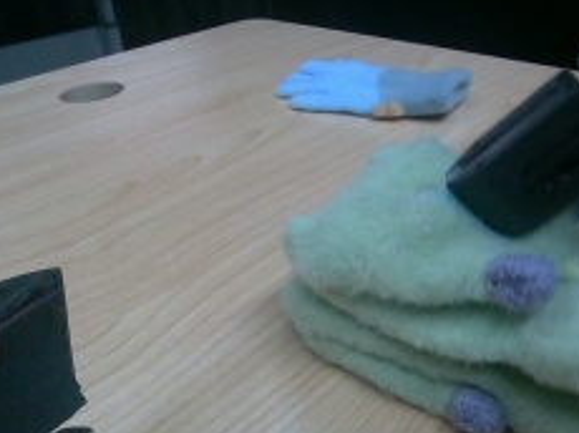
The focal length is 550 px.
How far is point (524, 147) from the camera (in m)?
0.13
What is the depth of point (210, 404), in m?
0.17
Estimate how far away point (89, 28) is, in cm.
162.1
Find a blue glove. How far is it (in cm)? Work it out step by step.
Position in the image: (336, 86)
Edge pixels: (283, 83), (464, 96)
Apparent size = √((464 - 283)² + (96 - 83)²) = 181 px
Physical size ≈ 12.6 cm
Depth = focal length × physical size / apparent size = 550 × 12.6 / 181 = 38.3 cm
